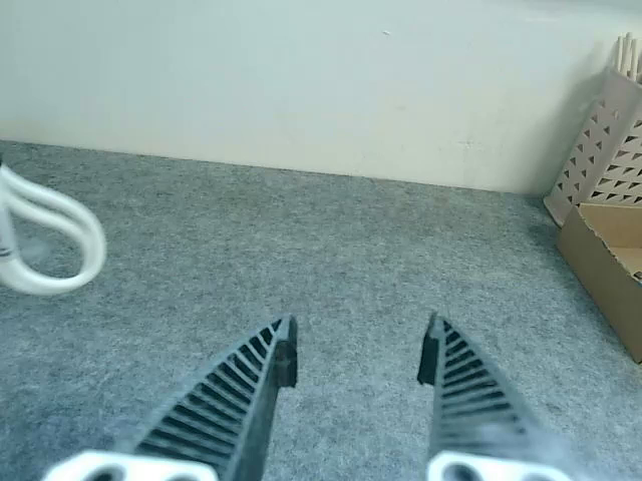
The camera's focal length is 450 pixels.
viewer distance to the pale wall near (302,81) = 48.8 centimeters
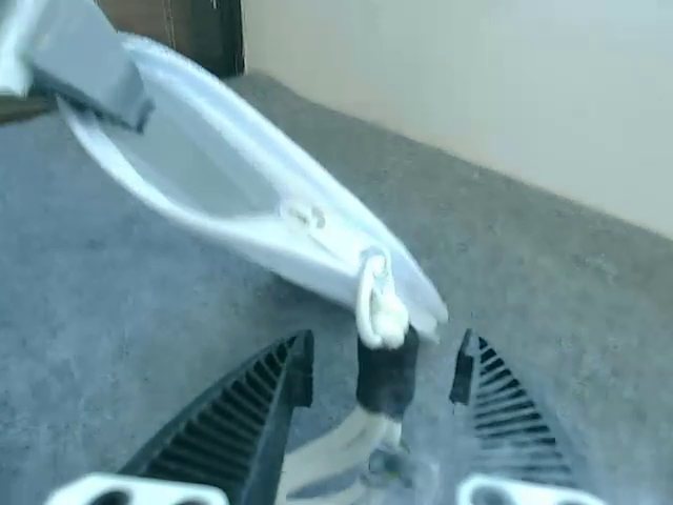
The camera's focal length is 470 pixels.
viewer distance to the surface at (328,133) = 58.3 centimeters
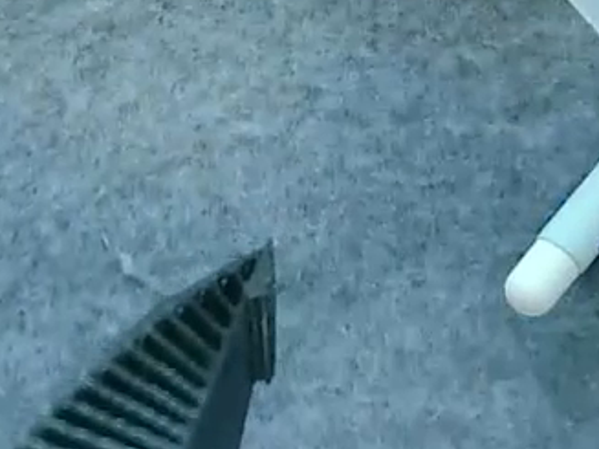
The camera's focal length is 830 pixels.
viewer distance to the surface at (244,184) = 22.8 centimeters
